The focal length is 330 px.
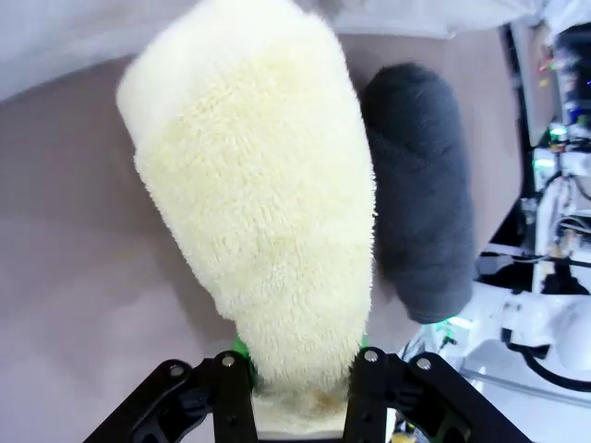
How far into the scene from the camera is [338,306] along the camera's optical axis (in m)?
0.10

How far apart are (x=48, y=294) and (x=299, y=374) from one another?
0.13 meters

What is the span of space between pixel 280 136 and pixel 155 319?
0.13 m

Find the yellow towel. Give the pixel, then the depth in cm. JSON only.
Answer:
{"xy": [259, 212], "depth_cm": 9.6}

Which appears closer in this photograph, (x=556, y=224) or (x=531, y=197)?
(x=531, y=197)

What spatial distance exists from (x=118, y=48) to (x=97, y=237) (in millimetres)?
95

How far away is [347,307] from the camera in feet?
0.35

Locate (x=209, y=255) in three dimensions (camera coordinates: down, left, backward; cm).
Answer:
(0.9, 2.7, -10.1)

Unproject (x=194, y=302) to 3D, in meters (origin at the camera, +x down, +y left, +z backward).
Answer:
(0.043, 0.058, -0.184)

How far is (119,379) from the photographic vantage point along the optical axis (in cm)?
15.7

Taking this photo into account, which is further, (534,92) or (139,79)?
(534,92)

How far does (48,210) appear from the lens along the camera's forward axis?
0.13 metres

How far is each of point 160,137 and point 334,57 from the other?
0.06 m

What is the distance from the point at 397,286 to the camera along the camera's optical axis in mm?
271

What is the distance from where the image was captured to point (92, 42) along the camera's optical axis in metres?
0.12

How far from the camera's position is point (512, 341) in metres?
0.55

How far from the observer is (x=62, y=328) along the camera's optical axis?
13.6 cm

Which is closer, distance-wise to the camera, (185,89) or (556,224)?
(185,89)

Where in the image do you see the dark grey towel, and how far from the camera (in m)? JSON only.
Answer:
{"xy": [420, 194], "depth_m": 0.223}
